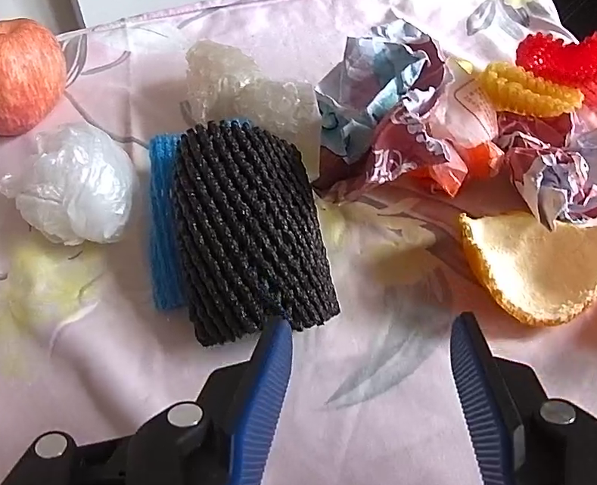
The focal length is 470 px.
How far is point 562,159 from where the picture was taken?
0.666 ft

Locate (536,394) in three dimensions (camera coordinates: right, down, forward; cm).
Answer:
(4.6, 3.1, 8.1)

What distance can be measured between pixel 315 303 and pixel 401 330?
43 mm

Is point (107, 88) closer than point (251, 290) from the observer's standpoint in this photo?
No

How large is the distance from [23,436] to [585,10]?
34.20 inches

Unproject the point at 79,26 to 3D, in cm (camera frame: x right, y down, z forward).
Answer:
(-43.8, -39.7, 75.7)

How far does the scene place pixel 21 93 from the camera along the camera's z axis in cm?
25.8

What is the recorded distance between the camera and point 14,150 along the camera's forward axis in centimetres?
27.8

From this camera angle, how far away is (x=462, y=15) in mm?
334

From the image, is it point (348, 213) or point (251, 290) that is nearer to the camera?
point (251, 290)

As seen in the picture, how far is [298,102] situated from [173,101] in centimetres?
11.0

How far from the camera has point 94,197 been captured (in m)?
0.208

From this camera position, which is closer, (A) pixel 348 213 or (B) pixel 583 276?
(B) pixel 583 276

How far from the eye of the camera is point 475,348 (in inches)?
3.93

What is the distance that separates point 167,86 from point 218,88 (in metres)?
0.077

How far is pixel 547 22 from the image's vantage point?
0.324 meters

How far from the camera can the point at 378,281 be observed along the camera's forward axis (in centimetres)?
21.4

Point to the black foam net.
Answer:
(253,238)
